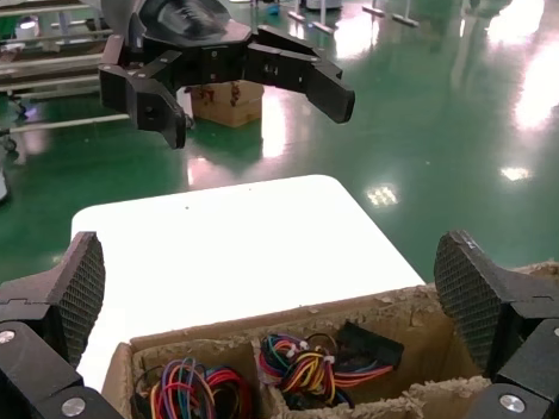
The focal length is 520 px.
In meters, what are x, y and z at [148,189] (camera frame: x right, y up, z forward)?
(-0.640, 0.096, 2.486)

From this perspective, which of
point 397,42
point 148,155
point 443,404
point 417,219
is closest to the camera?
point 443,404

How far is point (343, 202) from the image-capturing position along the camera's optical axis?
108.8cm

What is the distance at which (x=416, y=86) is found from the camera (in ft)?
12.112

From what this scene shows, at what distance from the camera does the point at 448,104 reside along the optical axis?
11.229ft

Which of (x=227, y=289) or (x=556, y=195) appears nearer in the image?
(x=227, y=289)

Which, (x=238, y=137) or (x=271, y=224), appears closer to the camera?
(x=271, y=224)

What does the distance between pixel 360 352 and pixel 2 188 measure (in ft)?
7.581

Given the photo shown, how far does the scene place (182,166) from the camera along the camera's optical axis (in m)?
2.693

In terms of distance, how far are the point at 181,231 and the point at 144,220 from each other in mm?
87

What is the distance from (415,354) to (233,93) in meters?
2.637

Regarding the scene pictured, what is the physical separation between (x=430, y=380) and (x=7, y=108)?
138.40 inches

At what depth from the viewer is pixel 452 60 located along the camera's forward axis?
418.8 cm

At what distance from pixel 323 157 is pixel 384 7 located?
3.491m

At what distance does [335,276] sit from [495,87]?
326.3cm

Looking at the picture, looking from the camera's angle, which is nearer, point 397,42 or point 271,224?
point 271,224

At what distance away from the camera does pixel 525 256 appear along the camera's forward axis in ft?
6.998

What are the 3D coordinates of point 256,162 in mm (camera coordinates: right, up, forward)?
(-125, 247, 2738)

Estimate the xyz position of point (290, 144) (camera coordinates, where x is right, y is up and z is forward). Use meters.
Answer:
(0.052, 0.361, 2.922)

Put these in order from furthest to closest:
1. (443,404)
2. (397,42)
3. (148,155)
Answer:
(397,42), (148,155), (443,404)

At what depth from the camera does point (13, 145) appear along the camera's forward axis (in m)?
2.839

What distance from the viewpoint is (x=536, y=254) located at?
2.145m

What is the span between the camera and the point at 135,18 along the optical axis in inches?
13.78
